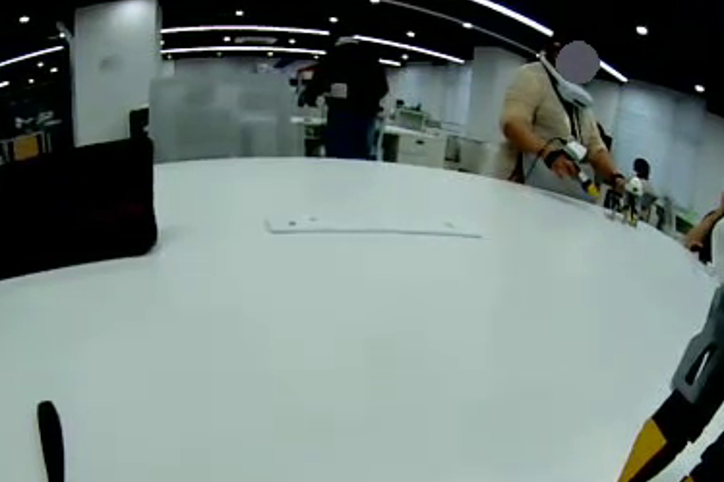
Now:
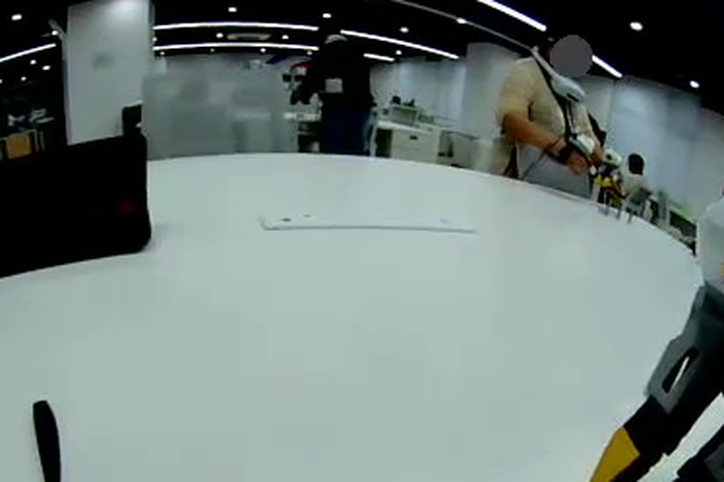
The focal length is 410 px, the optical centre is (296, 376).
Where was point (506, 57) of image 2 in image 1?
[512, 61]
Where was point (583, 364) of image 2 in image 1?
[588, 369]
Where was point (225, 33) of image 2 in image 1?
[232, 37]
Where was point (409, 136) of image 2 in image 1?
[415, 140]
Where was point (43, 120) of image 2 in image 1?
[50, 123]
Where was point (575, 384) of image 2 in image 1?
[580, 388]
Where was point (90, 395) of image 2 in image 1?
[94, 396]
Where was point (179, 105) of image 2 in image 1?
[185, 108]
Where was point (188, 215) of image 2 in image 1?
[194, 219]
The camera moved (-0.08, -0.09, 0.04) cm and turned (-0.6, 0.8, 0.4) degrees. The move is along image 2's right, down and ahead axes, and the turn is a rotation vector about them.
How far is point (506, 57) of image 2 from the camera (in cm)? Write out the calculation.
Same point in image 1: (512, 61)
Lens distortion: too large to triangulate
Depth ≈ 406.0 cm
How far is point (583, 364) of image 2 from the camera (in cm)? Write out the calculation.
Same point in image 1: (588, 369)
Lens distortion: too large to triangulate
Depth ≈ 29.2 cm
